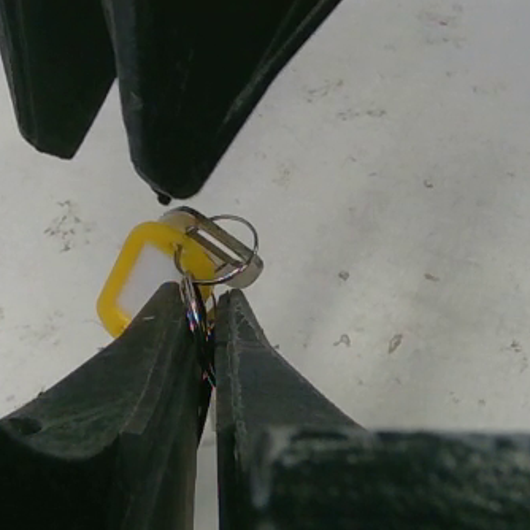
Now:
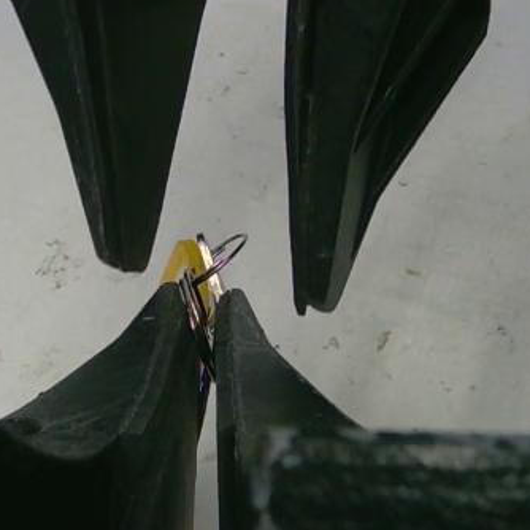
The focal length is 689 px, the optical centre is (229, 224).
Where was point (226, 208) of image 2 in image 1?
[246, 189]
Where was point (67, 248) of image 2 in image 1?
[78, 210]
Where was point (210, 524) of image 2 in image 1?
on the gripper
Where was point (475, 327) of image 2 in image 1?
[489, 341]
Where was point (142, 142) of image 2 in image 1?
moved
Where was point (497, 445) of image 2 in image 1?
on the gripper
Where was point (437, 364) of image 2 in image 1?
[447, 373]
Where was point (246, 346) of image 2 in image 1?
on the gripper
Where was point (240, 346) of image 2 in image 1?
on the gripper
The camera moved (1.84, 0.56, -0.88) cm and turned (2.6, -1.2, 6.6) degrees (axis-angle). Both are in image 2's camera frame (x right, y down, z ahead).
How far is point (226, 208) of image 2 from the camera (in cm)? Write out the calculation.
Same point in image 1: (246, 189)
Lens distortion: small
Without the rotation = (246, 189) rotated by (-2.6, 1.2, -6.6) degrees = (258, 218)
Shift in x = 258 - 226 = 32 px
Pixels from centre = 258 - 229 = 29 px
Depth = (focal length * move right - pixels from centre * move ahead) / shift = (689 * 1.84 - 29 * (-0.88)) / 32 = (1267.76 - (-25.52)) / 32 = 1293.28 / 32 = 40.4 cm
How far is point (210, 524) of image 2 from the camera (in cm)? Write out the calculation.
Same point in image 1: it moves with the camera, so can't triangulate
Depth ~ 5.0 cm
